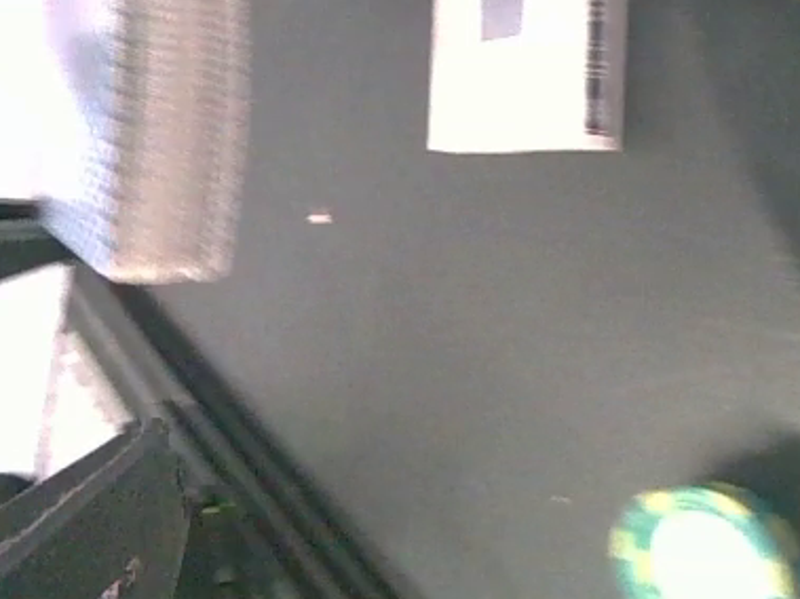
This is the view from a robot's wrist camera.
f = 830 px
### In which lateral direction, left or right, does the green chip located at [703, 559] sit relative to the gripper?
right

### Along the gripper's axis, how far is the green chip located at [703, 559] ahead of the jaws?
6.6 centimetres

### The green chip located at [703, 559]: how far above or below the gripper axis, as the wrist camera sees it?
9.4 centimetres down

